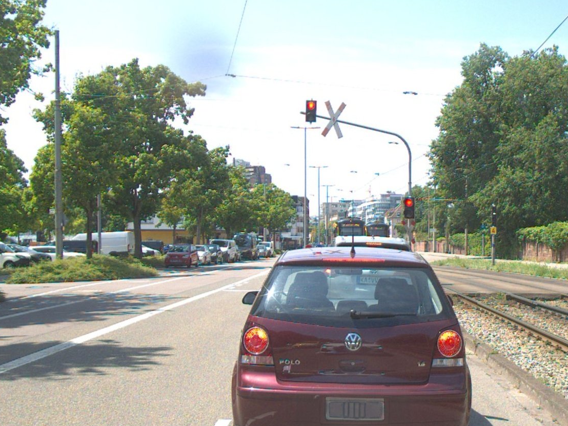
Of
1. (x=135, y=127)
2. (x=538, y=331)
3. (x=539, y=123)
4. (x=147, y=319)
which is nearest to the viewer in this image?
(x=538, y=331)

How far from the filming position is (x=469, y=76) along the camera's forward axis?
7209cm

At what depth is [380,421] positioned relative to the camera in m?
4.99

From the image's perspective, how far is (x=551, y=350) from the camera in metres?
11.9

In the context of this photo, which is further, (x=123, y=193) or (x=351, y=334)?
(x=123, y=193)

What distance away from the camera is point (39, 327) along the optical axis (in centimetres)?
1560

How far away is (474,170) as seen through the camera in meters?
72.0

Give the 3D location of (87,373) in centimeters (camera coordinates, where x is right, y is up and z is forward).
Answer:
(-223, -176, 964)

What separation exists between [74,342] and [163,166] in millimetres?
36329

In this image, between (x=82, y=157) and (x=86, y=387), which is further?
(x=82, y=157)

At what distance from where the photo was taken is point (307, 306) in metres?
5.52

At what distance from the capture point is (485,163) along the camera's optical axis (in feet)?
231

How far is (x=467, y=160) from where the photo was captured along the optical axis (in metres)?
75.0

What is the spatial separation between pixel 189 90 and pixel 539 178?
102 feet

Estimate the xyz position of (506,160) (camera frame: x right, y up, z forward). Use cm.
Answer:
(1891, 432, 6924)

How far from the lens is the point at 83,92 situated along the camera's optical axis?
42108 millimetres

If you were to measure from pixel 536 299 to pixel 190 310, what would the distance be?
422 inches

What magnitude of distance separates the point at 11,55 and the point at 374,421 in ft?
62.6

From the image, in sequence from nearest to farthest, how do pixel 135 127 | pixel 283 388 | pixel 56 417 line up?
pixel 283 388, pixel 56 417, pixel 135 127

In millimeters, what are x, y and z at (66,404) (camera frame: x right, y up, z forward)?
(-2007, -1692, 7817)

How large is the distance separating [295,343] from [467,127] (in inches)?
2732

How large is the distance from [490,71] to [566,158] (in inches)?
455
